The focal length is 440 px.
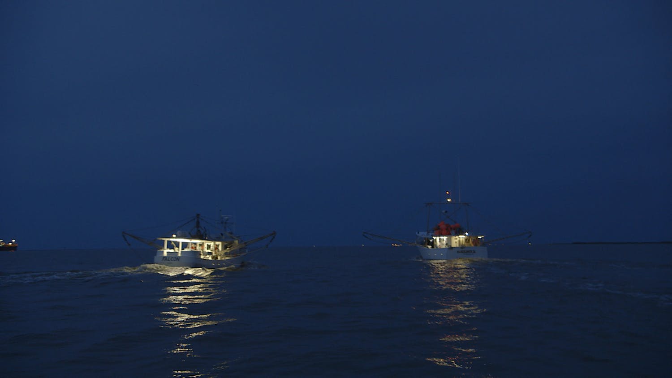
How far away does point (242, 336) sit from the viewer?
59.4 ft

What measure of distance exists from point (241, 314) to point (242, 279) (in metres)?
24.4

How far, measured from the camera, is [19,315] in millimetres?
24312

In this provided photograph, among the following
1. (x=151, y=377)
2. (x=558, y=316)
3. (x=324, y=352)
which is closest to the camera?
(x=151, y=377)

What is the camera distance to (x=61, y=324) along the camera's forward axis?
851 inches

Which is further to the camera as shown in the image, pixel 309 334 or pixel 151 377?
pixel 309 334

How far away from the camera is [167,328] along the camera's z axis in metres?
20.0

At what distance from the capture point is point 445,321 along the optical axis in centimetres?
2109

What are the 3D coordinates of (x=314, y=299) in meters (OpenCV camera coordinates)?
(-1.50, 7.60, 30.38)

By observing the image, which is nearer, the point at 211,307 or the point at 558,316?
the point at 558,316

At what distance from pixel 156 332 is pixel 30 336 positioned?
16.9ft

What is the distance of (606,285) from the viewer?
37.6m

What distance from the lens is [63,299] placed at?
31.4 metres

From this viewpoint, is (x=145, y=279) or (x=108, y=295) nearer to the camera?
(x=108, y=295)

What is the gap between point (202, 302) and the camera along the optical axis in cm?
2862

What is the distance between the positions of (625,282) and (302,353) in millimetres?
37726

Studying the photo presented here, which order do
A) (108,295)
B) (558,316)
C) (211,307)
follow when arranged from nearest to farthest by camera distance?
(558,316) < (211,307) < (108,295)

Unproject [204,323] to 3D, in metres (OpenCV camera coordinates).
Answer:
(-6.25, 6.42, 21.05)

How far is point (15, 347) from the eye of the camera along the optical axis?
16578 mm

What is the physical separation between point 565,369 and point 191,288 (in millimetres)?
31419

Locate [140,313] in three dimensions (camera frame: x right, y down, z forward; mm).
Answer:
(-10793, 6902, 24422)

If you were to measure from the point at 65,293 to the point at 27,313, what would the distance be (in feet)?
36.6

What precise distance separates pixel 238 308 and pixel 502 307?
15214 millimetres
